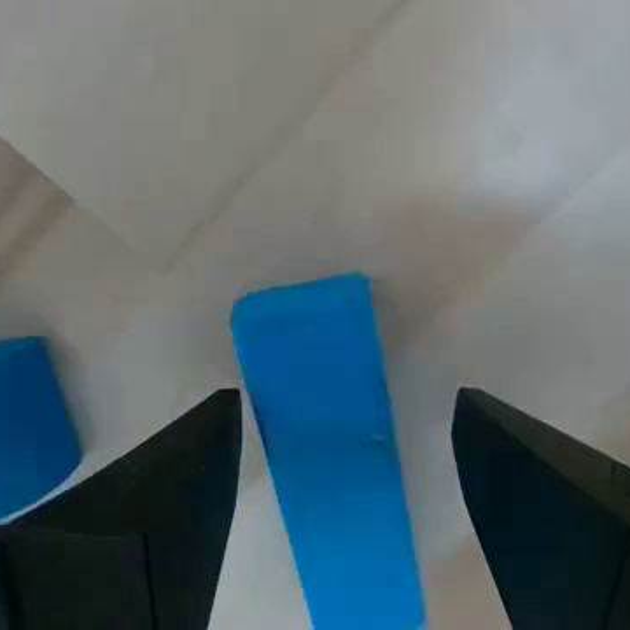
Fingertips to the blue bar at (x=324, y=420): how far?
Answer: approximately 9 mm
